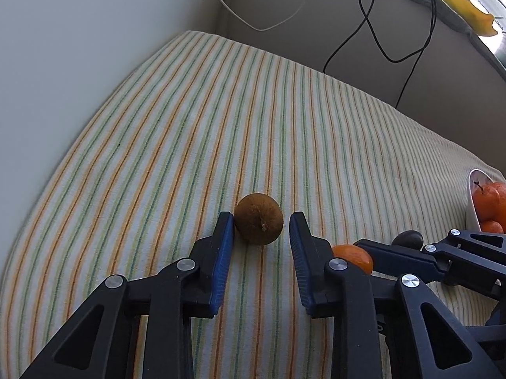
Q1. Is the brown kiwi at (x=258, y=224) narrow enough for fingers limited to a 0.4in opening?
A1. no

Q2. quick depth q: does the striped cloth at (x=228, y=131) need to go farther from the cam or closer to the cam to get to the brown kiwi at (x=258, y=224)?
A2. closer

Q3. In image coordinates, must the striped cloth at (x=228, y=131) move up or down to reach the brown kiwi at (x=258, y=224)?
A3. down

